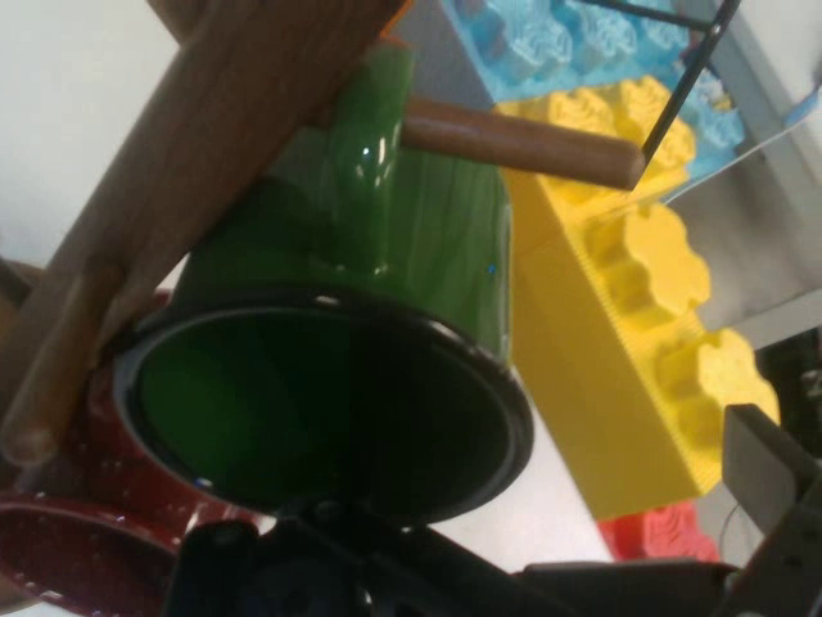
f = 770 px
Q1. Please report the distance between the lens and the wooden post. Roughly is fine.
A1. About 157 mm.

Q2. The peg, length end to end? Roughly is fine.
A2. About 46 mm.

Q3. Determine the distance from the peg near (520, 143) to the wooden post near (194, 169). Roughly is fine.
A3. About 65 mm.

